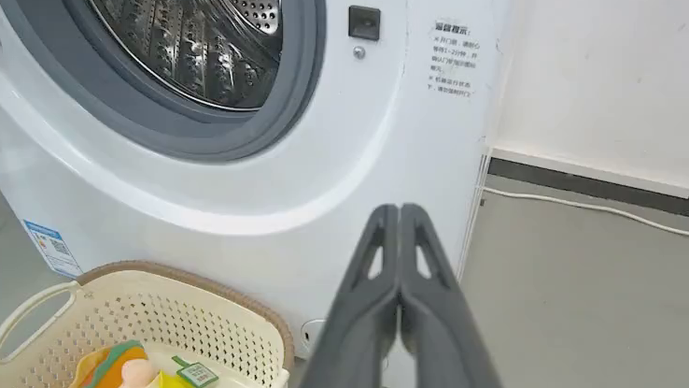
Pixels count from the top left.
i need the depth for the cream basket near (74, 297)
57.7 cm
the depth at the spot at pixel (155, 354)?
65.9 cm
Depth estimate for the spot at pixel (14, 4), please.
45.1 cm
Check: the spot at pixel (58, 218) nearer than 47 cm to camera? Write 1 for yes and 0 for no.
0
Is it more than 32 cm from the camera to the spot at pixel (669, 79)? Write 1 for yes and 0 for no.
1
